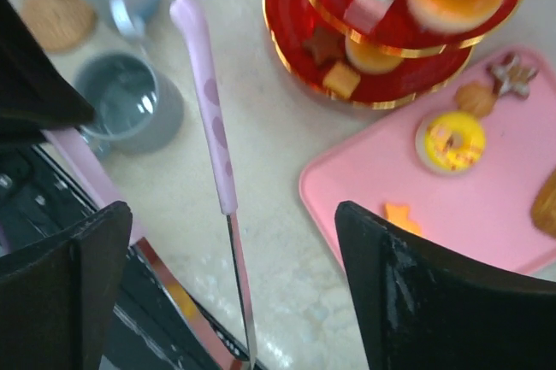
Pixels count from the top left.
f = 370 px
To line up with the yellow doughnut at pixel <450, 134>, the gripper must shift right.
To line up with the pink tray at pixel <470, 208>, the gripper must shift right.
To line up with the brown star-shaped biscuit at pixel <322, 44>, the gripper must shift right.
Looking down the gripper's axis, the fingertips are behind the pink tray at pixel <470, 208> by 14.0 centimetres.
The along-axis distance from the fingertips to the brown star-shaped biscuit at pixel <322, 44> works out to 29.0 centimetres.
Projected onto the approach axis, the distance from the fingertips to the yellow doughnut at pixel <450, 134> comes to 18.7 centimetres.
